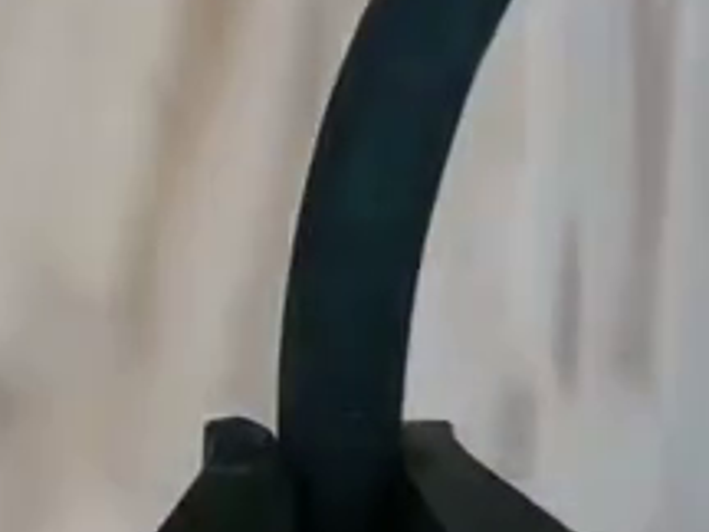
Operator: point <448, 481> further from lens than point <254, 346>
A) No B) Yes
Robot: A) No
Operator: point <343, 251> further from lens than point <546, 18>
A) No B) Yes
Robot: A) No
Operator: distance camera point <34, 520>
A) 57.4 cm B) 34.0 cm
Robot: B) 34.0 cm
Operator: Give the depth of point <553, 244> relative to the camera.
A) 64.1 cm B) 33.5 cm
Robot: B) 33.5 cm
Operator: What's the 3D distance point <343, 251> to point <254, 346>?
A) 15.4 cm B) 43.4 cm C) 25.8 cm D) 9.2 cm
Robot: C) 25.8 cm
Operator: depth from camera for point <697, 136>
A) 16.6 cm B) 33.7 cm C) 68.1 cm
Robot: B) 33.7 cm
